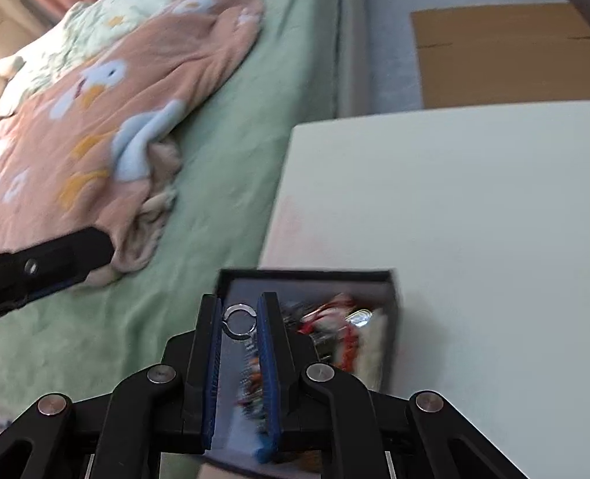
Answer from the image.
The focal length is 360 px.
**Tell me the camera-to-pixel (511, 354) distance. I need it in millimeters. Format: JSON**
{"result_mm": 180}

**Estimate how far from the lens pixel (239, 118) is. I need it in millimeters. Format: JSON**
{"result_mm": 389}

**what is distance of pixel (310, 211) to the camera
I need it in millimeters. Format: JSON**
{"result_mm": 287}

